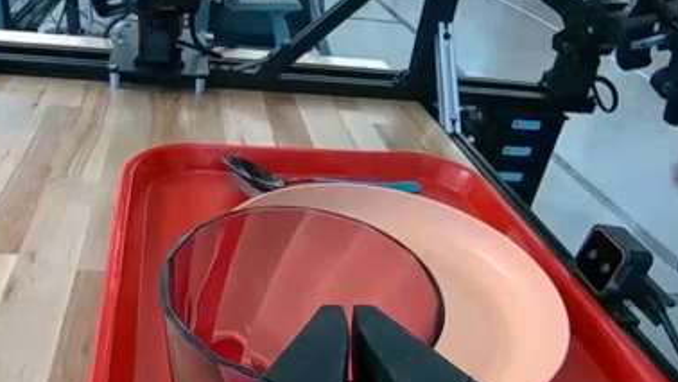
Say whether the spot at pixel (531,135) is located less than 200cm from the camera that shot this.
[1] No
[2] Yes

2

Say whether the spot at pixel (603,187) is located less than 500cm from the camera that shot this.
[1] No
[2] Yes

2

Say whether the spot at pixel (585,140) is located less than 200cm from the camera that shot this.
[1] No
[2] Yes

1

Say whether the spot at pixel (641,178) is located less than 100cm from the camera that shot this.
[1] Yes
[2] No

2

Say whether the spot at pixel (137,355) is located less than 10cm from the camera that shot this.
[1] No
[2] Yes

1

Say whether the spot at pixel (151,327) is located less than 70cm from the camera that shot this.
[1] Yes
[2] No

1

